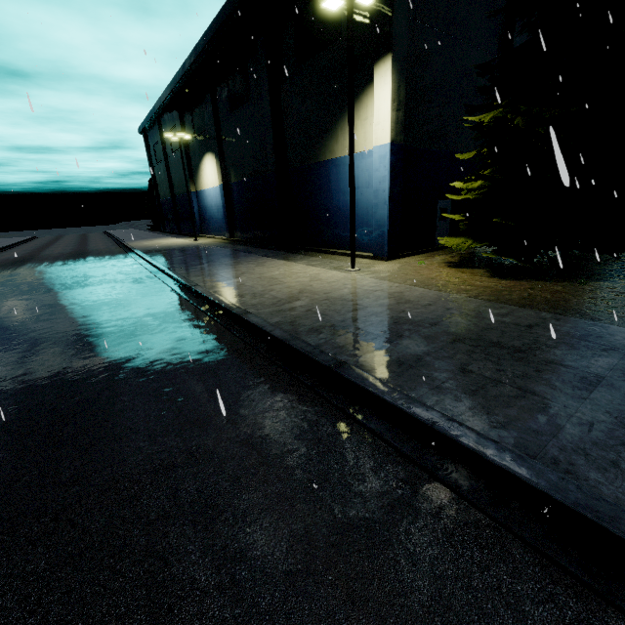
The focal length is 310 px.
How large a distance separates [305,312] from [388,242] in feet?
28.6

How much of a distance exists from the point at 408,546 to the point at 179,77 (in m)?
39.8

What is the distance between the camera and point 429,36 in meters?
14.4

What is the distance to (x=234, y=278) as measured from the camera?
41.4 ft

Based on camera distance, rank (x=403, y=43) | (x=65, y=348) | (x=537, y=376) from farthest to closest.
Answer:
(x=403, y=43)
(x=65, y=348)
(x=537, y=376)

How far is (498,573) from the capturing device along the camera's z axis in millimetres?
2496

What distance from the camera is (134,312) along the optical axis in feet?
32.2

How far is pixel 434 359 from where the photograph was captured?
17.5 feet

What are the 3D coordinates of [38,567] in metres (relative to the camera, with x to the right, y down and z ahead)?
(-2.40, 2.23, 2.73)

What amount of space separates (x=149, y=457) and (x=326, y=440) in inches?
87.6

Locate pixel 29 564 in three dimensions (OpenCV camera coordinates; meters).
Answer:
(-2.50, 2.23, 2.76)

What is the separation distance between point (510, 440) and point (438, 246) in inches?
633

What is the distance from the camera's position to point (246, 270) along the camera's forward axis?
14.3 m

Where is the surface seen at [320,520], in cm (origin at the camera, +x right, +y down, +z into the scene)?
(8, 200, 300)

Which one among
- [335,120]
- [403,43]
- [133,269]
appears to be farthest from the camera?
[133,269]

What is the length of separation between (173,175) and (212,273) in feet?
122

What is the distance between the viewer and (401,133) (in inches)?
554

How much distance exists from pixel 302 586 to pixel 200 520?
117 cm

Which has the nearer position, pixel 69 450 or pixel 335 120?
pixel 69 450

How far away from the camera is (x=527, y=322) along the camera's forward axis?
665 centimetres

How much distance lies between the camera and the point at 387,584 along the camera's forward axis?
97.2 inches

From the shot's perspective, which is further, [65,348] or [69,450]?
[65,348]

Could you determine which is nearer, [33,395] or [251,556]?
[251,556]
